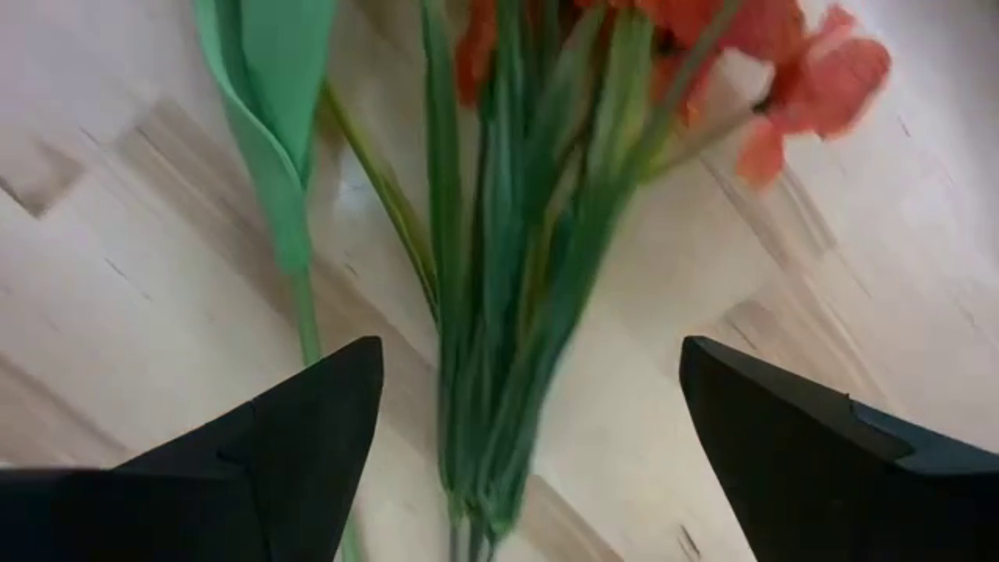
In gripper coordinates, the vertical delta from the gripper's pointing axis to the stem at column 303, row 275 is 1.3 centimetres up.
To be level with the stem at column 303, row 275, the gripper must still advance 1.8 centimetres.
